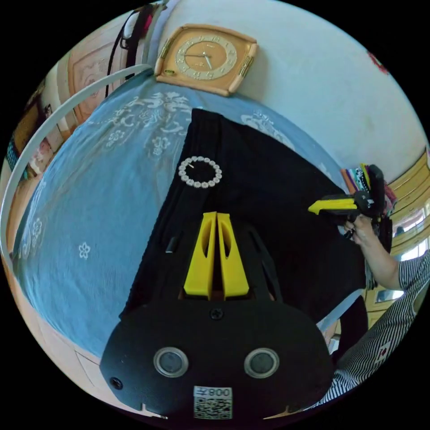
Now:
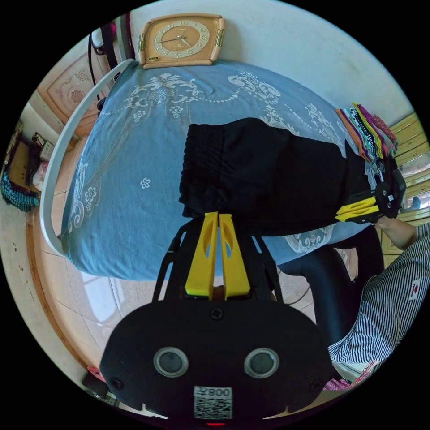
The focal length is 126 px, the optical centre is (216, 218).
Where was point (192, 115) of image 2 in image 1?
[177, 157]
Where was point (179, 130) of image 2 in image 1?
[151, 177]
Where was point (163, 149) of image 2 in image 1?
[117, 204]
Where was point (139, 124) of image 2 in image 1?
[109, 151]
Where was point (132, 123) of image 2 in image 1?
[103, 147]
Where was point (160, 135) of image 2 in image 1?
[124, 177]
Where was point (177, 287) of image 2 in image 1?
on the gripper
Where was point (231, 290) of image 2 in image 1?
on the gripper
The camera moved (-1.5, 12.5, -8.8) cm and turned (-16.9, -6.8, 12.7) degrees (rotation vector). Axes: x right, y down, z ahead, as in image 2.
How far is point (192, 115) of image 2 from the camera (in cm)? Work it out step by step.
In image 1: (177, 157)
Lens distortion: too large to triangulate
Depth by eye ≈ 28.1 cm
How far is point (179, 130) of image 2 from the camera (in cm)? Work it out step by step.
In image 1: (151, 177)
Lens distortion: too large to triangulate
Depth by eye ≈ 27.0 cm
